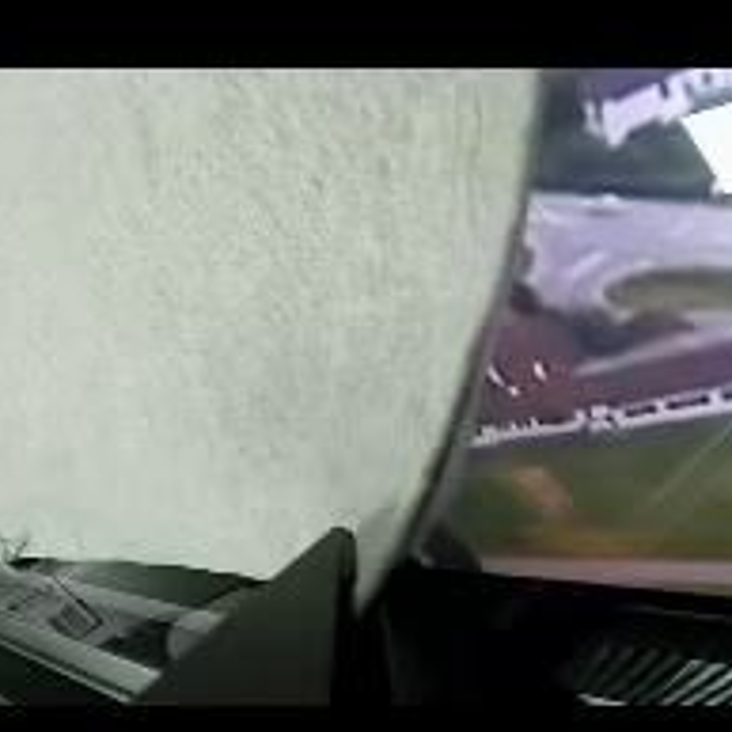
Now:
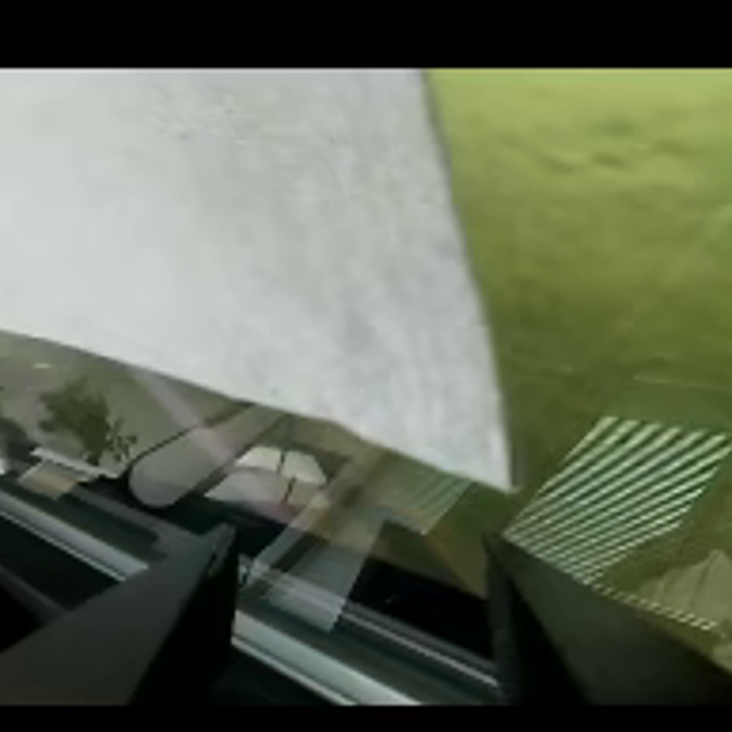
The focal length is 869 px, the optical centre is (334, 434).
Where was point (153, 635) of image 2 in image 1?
on the gripper
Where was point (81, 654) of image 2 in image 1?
on the gripper
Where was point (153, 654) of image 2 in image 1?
on the gripper
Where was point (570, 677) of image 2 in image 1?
on the gripper
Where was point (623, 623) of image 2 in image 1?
on the gripper
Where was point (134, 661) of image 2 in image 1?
on the gripper
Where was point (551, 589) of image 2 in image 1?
on the gripper
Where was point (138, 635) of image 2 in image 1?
on the gripper
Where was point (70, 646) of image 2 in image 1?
on the gripper
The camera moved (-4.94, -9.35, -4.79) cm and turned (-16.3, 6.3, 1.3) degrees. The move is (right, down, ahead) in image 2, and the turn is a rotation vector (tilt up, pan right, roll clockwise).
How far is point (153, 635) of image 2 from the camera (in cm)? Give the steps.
Match in image 1: it moves with the camera, so can't triangulate
Depth by eye ≈ 11.9 cm
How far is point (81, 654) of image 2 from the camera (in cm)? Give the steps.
Match in image 1: it moves with the camera, so can't triangulate
Depth by eye ≈ 10.9 cm
